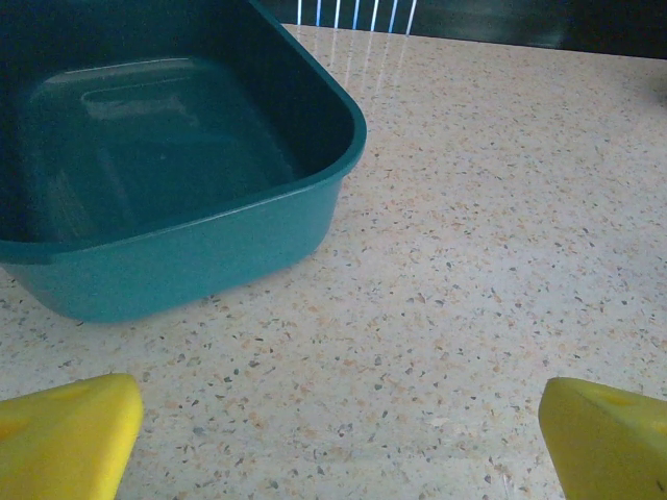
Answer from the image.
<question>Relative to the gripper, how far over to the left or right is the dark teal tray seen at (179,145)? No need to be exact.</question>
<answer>Left: 4 inches</answer>
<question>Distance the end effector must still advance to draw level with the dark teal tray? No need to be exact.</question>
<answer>Approximately 7 inches</answer>
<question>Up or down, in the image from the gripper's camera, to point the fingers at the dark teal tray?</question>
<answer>Up</answer>
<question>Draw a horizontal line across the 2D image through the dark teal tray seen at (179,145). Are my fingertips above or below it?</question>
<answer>Below</answer>
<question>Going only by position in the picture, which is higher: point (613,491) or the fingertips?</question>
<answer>The fingertips</answer>
